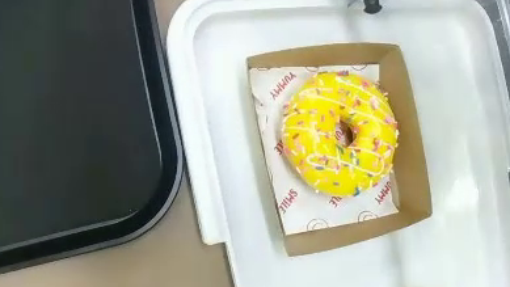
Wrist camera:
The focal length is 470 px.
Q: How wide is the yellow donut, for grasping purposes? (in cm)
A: roughly 8.9 centimeters
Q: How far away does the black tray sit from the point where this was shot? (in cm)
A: roughly 29.4 centimeters
